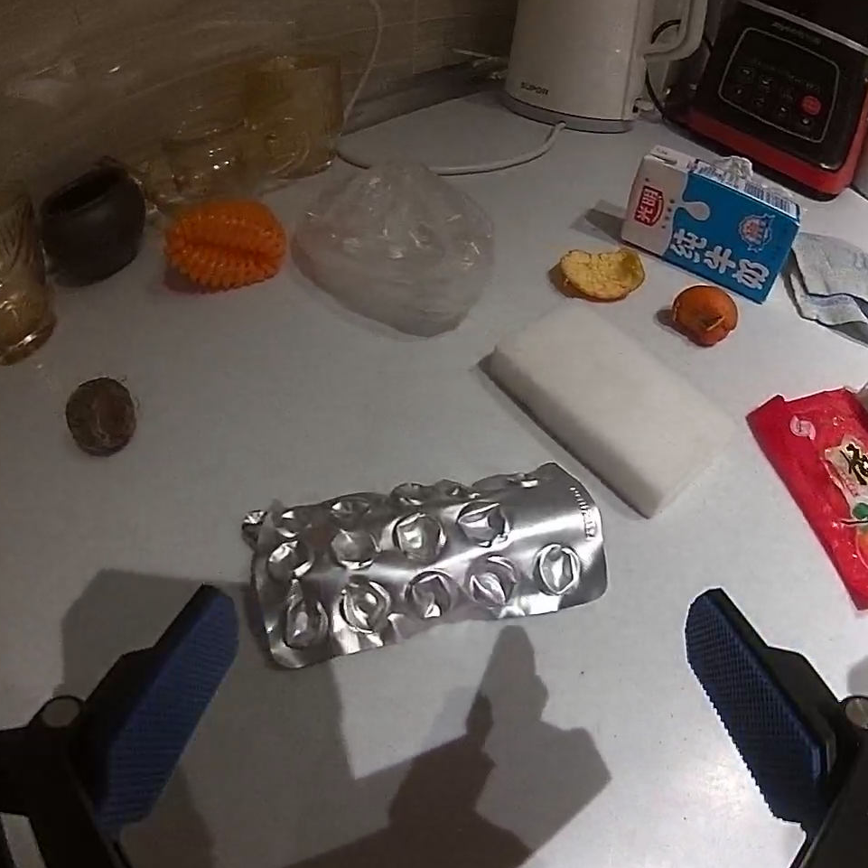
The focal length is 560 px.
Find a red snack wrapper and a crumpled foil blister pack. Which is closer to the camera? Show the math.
Red snack wrapper: pixel (857, 499), depth ≈ 21.4 cm
Crumpled foil blister pack: pixel (426, 561), depth ≈ 17.6 cm
Depths: 17.6 < 21.4
Closer: crumpled foil blister pack
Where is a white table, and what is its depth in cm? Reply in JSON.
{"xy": [21, 546], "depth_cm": 18.0}
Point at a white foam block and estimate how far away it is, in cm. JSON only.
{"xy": [611, 415], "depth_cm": 21.8}
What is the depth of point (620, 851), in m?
0.134
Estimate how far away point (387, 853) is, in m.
0.132
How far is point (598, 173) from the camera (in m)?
0.417
